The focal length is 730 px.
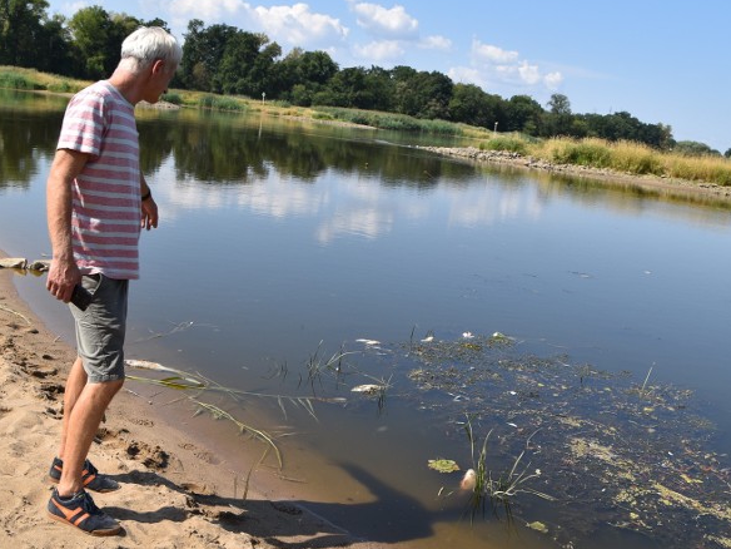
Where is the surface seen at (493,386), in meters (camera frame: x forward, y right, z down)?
(6.53, 1.16, 1.02)

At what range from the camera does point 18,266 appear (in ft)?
28.6

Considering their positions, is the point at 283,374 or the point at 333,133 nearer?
the point at 283,374

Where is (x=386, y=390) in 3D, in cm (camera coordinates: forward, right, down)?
(621, 18, 99)

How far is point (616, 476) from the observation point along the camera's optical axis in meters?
5.15

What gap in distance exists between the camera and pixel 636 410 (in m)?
6.39

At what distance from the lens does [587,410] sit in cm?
627

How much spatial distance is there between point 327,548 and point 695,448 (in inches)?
136

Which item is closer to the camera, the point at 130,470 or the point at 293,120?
the point at 130,470

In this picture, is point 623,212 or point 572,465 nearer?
point 572,465

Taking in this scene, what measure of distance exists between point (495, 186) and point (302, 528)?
23.8m

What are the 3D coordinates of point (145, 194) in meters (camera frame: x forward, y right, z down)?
(4.08, -1.22, -0.44)

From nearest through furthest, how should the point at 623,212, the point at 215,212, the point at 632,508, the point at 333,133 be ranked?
the point at 632,508, the point at 215,212, the point at 623,212, the point at 333,133

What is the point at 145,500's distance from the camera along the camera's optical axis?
3798 mm

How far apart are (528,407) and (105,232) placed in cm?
405

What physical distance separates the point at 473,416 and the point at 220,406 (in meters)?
2.03

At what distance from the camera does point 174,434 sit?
508 centimetres

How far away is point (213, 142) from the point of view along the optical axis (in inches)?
1237

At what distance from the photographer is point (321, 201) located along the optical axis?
17325 mm

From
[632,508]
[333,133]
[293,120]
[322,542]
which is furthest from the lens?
[293,120]

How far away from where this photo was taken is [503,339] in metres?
7.90

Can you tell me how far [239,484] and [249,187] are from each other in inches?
570

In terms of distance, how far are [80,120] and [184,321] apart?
4439 millimetres
